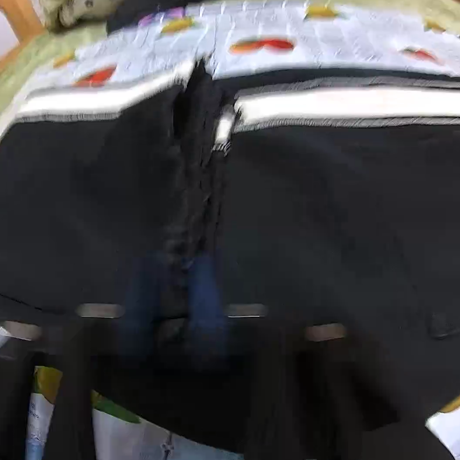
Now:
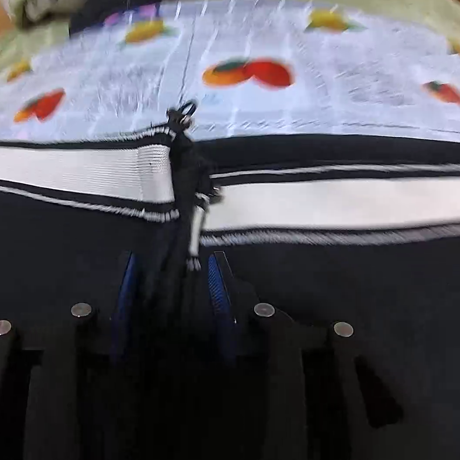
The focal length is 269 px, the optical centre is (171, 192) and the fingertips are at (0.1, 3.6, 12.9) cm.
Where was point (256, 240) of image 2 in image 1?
[272, 124]
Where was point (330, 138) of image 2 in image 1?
[322, 70]
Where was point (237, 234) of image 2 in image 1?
[255, 124]
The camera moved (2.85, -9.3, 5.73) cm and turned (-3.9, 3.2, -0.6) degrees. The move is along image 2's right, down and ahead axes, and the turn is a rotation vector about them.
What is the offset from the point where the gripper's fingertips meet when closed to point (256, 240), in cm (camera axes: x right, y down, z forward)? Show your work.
Match in image 1: (272, 124)
Lens distortion: too large to triangulate
Estimated depth ~ 13.8 cm
Right of the camera ~ 4.6 cm
Down from the camera ~ 2.6 cm
Offset = (right, down, depth) - fingertips = (4.6, 2.6, 13.8) - (0.1, 3.6, 12.9) = (4.5, -1.0, 0.9) cm
Would closing now pinch that exact spot? maybe
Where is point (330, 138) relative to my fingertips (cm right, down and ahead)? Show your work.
Match in image 1: (322, 70)
Lens distortion: too large to triangulate
Estimated depth ~ 15.0 cm
Right of the camera ~ 10.3 cm
Down from the camera ~ -3.5 cm
Offset = (right, down, depth) - fingertips = (10.3, -3.5, 15.0) - (0.1, 3.6, 12.9) = (10.2, -7.1, 2.1) cm
Would closing now pinch that exact spot? no
